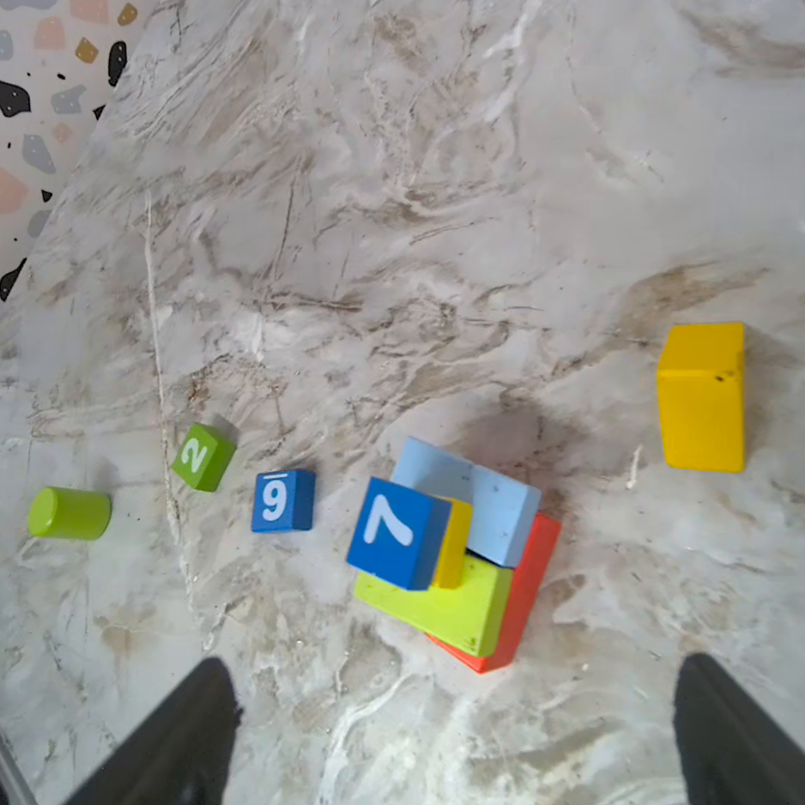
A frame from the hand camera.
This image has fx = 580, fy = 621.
<question>If the blue cube at column 402, row 517 were spun around to face directly toward the yellow cube at column 699, row 370, which side of the picture would it be facing, right or left?
[1] left
[2] right</question>
<answer>[2]</answer>
<question>If the picture were reflected across its vertical centre line, is the blue cube at column 402, row 517 then to the right or left of the yellow cube at column 699, row 370?
[1] right
[2] left</question>
<answer>[1]</answer>
